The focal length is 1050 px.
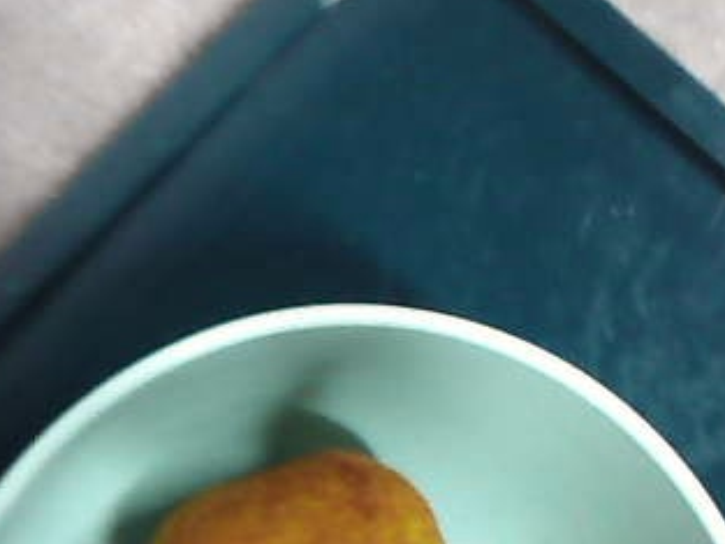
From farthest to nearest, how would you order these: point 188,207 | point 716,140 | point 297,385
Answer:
point 716,140, point 188,207, point 297,385

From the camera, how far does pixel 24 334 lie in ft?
0.645

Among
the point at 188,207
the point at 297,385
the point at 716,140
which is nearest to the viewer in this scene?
the point at 297,385

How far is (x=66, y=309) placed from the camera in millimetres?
200

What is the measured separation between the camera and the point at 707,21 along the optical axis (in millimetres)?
250

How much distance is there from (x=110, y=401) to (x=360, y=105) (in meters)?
0.100

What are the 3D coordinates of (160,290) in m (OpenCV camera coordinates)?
(-0.039, 0.004, 0.204)

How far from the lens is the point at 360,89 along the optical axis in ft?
0.737

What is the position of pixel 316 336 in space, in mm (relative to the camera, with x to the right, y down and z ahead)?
(-7, 10, 158)

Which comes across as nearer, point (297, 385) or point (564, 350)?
point (297, 385)

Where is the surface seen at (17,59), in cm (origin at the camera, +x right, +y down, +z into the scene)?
(-7.0, -4.3, 21.5)

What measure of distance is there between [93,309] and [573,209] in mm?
102

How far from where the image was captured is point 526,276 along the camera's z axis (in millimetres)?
221

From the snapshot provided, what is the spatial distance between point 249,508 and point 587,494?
0.054 meters

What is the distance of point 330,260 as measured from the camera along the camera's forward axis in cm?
21.3

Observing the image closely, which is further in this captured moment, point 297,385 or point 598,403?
point 297,385

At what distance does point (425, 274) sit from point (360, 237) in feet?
0.050

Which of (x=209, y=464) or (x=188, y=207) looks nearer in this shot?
(x=209, y=464)

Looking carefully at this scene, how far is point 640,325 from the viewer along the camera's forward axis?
22.3 centimetres

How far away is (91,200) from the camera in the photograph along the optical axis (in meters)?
0.205

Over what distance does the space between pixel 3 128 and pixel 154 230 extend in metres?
0.037

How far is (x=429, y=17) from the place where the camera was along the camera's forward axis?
9.15 inches

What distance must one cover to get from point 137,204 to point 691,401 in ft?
0.394
